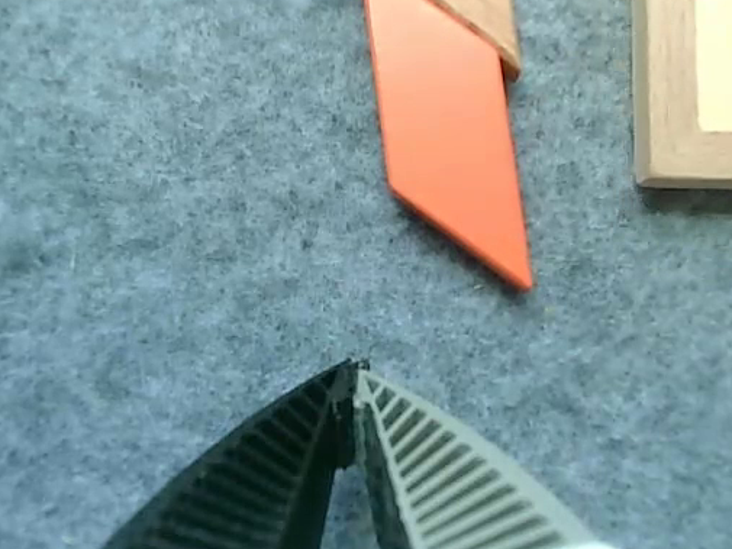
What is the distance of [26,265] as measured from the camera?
13.9 centimetres

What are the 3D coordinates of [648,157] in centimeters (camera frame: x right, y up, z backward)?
(5.6, 2.3, -12.8)

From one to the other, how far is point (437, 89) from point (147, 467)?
0.314 feet

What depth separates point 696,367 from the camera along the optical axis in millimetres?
131

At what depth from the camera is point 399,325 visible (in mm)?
134

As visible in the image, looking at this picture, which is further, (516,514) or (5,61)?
(5,61)

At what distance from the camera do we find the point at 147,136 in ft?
0.459

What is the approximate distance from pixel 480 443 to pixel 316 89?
0.081m

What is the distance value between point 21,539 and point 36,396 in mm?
29

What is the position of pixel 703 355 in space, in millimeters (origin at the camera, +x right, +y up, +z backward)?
(69, -17, -131)

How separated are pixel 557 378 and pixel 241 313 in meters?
0.066

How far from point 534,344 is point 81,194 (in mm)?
99

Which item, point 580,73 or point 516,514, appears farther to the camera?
point 580,73

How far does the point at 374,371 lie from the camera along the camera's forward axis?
134 millimetres

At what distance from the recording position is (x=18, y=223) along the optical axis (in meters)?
0.139

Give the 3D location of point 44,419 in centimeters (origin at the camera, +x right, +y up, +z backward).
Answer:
(-6.5, -2.9, -13.6)

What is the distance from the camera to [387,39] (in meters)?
0.130

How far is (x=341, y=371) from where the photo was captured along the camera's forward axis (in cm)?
12.8

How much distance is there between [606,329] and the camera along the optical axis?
0.132 meters

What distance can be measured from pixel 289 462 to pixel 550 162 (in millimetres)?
80
